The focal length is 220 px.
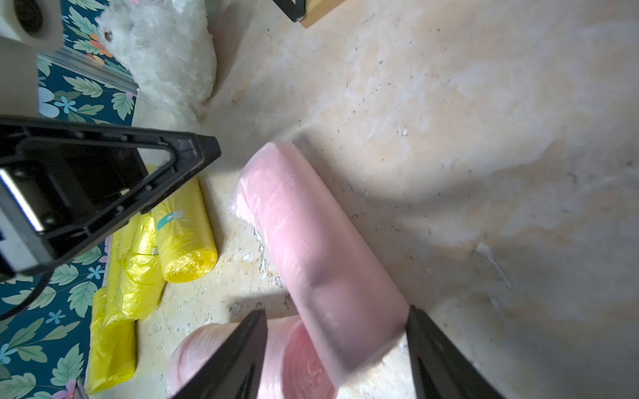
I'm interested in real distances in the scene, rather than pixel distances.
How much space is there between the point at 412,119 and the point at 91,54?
877mm

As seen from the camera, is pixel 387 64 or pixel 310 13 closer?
pixel 387 64

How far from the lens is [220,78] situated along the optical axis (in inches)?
12.51

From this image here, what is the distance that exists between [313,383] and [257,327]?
51mm

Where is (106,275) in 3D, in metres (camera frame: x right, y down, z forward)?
(-0.584, 0.198, 0.582)

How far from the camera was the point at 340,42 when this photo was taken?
7.27 inches

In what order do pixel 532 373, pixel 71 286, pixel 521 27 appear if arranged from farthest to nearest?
pixel 71 286 > pixel 521 27 > pixel 532 373

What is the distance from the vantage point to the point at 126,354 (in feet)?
1.07

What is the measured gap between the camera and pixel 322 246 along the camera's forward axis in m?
0.11

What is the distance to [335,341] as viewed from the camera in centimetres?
9.5

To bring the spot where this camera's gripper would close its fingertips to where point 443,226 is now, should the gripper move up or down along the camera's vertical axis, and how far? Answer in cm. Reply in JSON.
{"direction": "up", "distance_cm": 3.5}

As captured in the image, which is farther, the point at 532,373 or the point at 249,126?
the point at 249,126

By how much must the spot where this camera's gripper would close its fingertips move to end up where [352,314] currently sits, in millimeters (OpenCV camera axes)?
(5, -2, 2)

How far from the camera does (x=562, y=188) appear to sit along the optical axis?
9.4cm

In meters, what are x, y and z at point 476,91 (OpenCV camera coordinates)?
(0.078, -0.051, 0.119)

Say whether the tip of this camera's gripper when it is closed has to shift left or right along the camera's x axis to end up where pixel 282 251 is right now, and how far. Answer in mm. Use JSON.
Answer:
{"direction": "left", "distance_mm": 31}

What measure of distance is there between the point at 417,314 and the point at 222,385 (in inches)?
2.83

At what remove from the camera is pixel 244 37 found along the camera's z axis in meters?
0.29

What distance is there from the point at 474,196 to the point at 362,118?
8.6 centimetres

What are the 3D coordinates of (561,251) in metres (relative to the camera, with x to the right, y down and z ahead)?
(0.095, 0.022, 0.091)

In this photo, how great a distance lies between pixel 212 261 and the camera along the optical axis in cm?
23.8

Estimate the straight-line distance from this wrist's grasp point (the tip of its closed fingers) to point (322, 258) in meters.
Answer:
0.03

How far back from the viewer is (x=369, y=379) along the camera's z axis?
5.08 inches

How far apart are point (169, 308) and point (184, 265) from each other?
0.449 feet

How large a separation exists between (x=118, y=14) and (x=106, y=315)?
1.193 feet

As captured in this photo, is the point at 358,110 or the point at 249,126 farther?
the point at 249,126

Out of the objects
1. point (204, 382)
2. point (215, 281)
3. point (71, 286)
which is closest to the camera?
point (204, 382)
